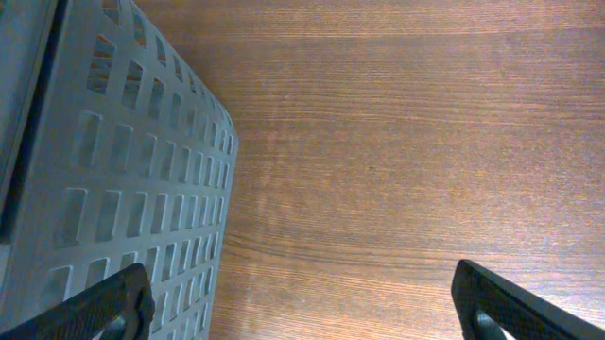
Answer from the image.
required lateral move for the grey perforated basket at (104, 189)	left
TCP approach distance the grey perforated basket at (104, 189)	66 millimeters
